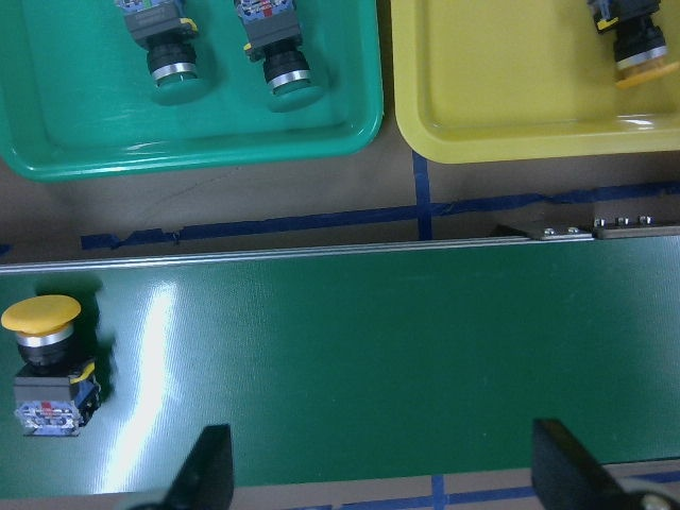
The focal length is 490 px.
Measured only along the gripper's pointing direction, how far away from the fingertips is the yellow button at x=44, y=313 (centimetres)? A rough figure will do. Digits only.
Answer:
12
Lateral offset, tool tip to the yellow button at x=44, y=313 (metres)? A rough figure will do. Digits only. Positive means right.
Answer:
-0.18
